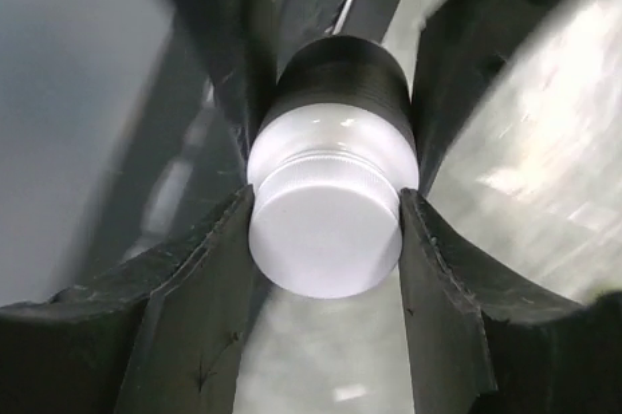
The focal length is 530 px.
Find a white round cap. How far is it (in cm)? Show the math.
Location: (330, 165)
Opposite edges: (333, 105), (333, 298)
Apparent span = 298 − 105 = 193 px
Real span ≈ 5.1 cm
Depth = focal length × real span / apparent span = 530 × 5.1 / 193 = 14.0 cm
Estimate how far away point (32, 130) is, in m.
0.41
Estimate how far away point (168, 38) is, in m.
0.41
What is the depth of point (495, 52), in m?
0.13
